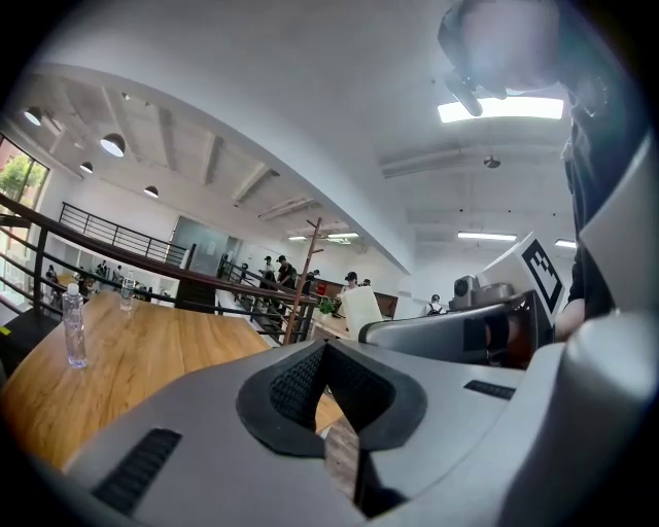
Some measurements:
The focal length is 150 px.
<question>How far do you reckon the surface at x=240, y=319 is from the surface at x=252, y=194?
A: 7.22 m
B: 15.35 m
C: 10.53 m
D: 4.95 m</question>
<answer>D</answer>
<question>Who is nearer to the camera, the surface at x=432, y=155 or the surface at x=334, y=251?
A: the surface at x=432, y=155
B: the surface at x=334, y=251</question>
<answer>A</answer>
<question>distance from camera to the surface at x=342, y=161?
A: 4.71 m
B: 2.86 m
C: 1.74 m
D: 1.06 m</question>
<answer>C</answer>
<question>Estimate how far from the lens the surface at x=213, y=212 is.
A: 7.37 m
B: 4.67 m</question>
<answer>B</answer>
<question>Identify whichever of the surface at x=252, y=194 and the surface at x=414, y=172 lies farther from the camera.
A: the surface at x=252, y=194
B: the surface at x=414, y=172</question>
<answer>A</answer>
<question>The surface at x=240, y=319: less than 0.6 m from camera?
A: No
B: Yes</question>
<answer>A</answer>
